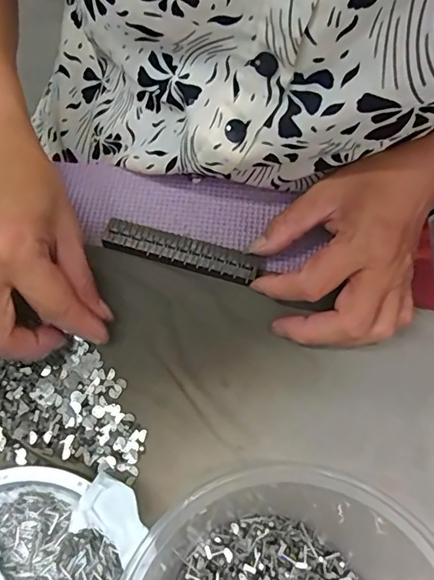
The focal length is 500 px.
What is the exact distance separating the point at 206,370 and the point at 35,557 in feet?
0.43

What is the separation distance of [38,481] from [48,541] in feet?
0.11

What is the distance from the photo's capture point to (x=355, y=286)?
0.28 m

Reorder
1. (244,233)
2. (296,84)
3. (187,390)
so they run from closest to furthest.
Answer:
(296,84)
(187,390)
(244,233)

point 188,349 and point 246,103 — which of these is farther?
point 188,349

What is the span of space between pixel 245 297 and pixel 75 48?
0.24 metres

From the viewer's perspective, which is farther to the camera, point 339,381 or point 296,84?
point 339,381

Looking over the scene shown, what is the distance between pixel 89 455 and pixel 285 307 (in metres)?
0.14

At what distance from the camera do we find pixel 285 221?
307 mm

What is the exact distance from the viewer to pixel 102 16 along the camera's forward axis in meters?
0.26

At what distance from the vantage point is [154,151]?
31.7 centimetres

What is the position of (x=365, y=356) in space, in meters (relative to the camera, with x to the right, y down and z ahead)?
(0.086, 0.038, 0.302)

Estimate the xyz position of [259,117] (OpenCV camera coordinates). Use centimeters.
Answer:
(2.2, -9.0, 26.2)

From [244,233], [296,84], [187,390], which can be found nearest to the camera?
[296,84]

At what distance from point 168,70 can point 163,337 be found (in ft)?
0.50

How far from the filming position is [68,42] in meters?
0.38

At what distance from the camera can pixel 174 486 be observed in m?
0.27

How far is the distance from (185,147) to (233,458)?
0.578 ft

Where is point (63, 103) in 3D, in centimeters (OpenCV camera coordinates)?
(-12.4, -15.0, 39.5)

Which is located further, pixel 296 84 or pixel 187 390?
pixel 187 390

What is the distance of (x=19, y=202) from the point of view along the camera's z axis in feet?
0.76

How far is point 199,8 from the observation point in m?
0.23

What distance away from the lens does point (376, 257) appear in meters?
0.28
